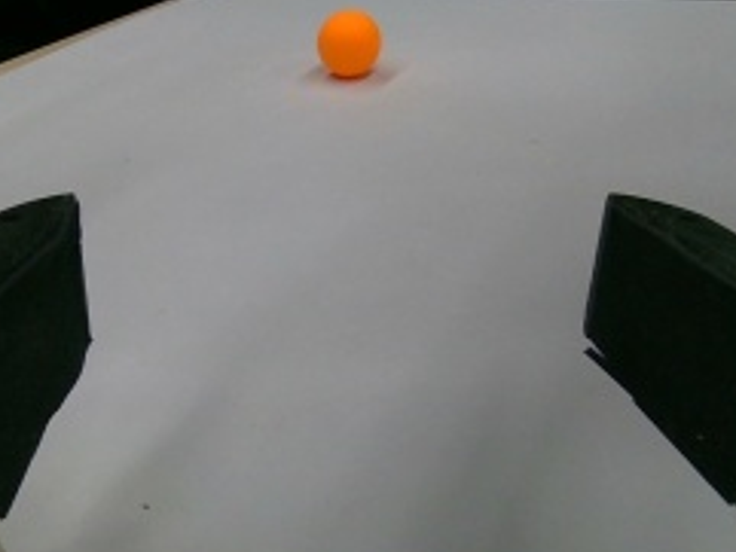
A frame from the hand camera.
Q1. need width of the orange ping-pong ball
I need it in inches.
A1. Roughly 1.5 inches.

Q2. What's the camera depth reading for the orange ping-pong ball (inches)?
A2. That's 15.8 inches.

